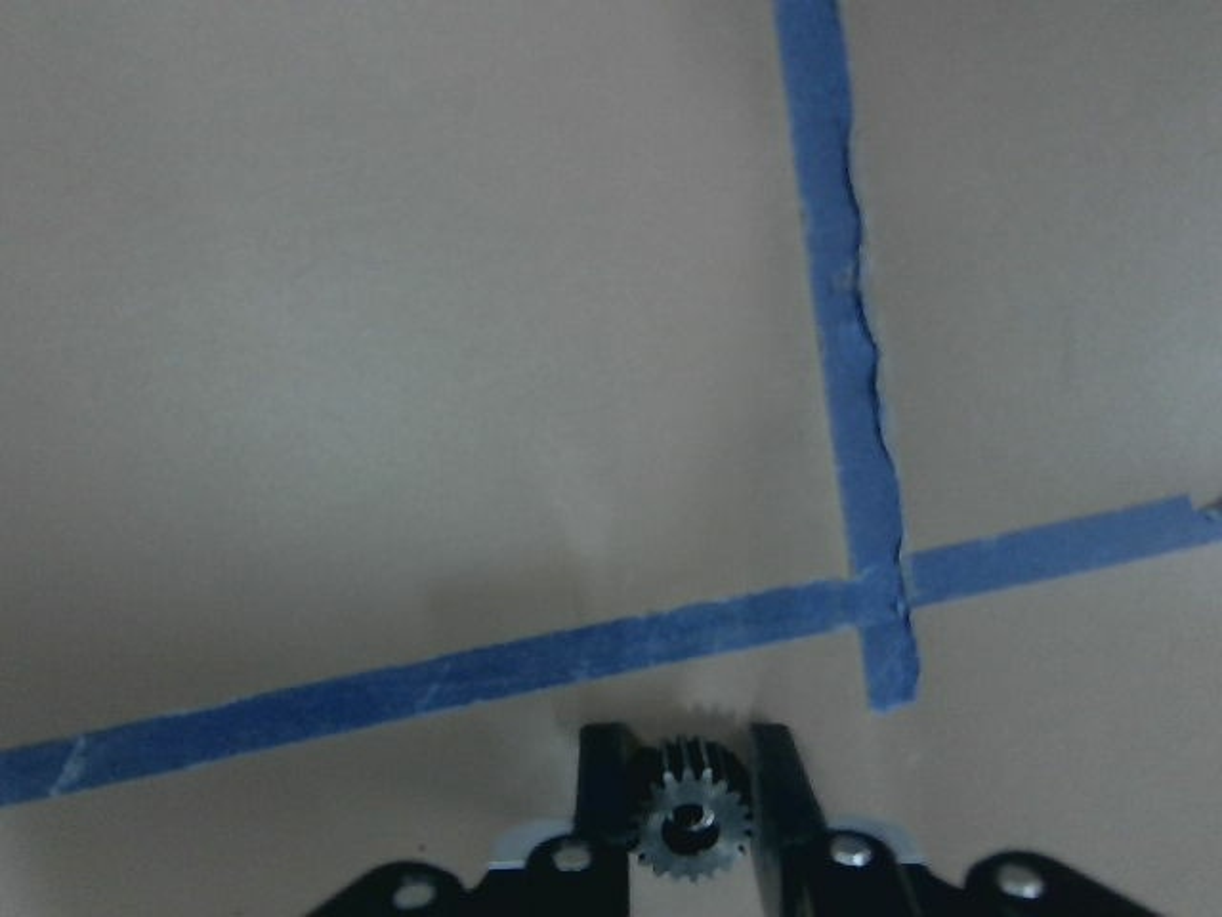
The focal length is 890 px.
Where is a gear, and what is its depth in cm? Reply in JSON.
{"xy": [694, 826], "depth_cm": 15.1}
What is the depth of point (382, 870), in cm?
10.7
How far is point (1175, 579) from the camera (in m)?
0.15
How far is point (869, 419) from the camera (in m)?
0.14
